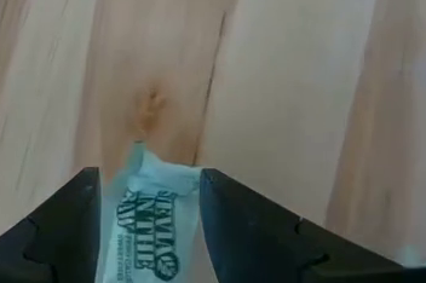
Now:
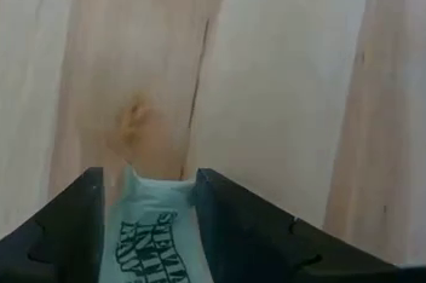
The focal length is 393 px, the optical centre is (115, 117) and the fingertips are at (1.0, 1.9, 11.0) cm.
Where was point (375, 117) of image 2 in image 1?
[382, 112]
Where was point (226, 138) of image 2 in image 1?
[238, 126]
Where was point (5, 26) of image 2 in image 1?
[36, 15]
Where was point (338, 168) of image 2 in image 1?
[344, 158]
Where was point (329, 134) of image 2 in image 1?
[337, 126]
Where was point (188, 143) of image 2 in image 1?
[202, 128]
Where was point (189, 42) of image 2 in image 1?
[206, 34]
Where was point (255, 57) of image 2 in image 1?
[269, 51]
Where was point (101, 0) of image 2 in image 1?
out of view
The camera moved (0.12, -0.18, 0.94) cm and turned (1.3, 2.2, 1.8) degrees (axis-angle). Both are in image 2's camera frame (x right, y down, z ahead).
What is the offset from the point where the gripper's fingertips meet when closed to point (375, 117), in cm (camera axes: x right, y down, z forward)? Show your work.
In image 1: (382, 112)
Lens distortion: small
Without the rotation = (382, 112) rotated by (-1.3, -2.2, -1.8) degrees = (360, 113)
Shift in x = 360 - 375 = -15 px
Pixels from centre = 360 - 115 = 245 px
Depth = (focal length * move right - pixels from centre * move ahead) / shift = (393 * 0.12 - 245 * 0.94) / (-15) = (47.16 - 230.3) / (-15) = -183.14 / (-15) = 12.2 cm
Right of the camera = (x - centre x) * depth / focal length = (375 - 115) * 12.2 / 393 = 8.1 cm
Down from the camera = (y - centre y) * depth / focal length = (117 - 117) * 12.2 / 393 = 0.0 cm
From the fingertips = (right, down, depth) - fingertips = (8.1, 0.0, 12.2) - (1.0, 1.9, 11.0) = (7.1, -1.9, 1.2) cm
Would closing now pinch that exact spot? no
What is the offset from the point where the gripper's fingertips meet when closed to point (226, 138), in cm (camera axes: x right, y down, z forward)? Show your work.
In image 1: (238, 126)
Lens distortion: small
Without the rotation = (238, 126) rotated by (-1.3, -2.2, -1.8) degrees = (222, 131)
Shift in y = 131 - 138 = -7 px, too small to triangulate
Depth ≈ 11.6 cm
Right of the camera = (x - centre x) * depth / focal length = (226 - 115) * 11.6 / 393 = 3.3 cm
Down from the camera = (y - centre y) * depth / focal length = (138 - 117) * 11.6 / 393 = 0.6 cm
From the fingertips = (right, down, depth) - fingertips = (3.3, 0.6, 11.6) - (1.0, 1.9, 11.0) = (2.3, -1.3, 0.6) cm
Would closing now pinch that exact spot? maybe
